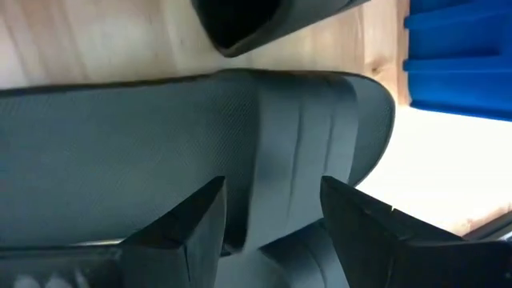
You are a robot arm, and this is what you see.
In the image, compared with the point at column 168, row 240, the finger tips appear higher.
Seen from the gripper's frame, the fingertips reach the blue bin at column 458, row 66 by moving 12.5 centimetres right, 4.2 centimetres up and 8.4 centimetres forward.
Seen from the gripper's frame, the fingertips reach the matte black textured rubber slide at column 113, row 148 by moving 8.2 centimetres left, 0.7 centimetres up and 2.6 centimetres forward.
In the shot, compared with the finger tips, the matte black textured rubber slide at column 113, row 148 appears higher.
